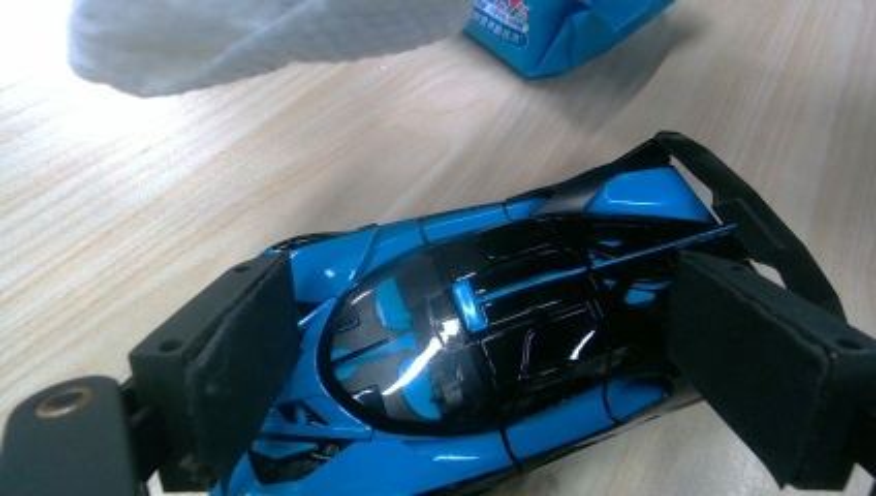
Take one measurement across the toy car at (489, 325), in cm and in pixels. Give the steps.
Actual span ≈ 6.3 cm
Endpoints: (458, 211), (529, 467)
Span in pixels = √((529 - 458)² + (467 - 211)²) = 266 px
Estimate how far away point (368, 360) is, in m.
0.10
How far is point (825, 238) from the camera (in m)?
0.16
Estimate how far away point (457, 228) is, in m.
0.12
